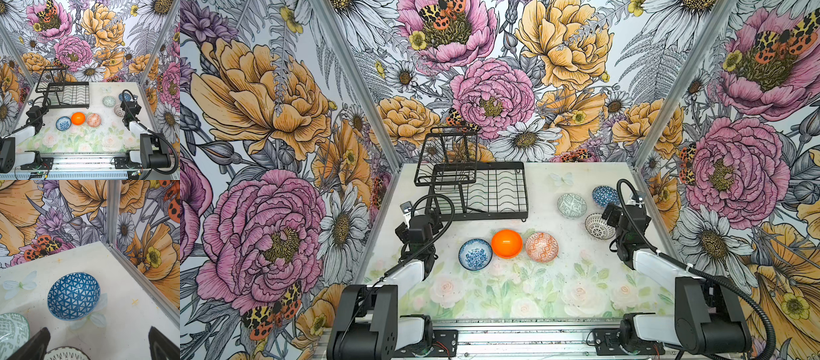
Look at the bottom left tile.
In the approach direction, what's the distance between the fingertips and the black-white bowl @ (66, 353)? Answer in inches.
Roughly 1.1 inches.

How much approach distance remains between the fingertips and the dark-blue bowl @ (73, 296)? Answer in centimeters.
Looks like 15.5 centimeters.

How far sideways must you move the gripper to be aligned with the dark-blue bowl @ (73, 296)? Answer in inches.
Best guess: 2.7 inches left.

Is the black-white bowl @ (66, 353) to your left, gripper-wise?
Yes.

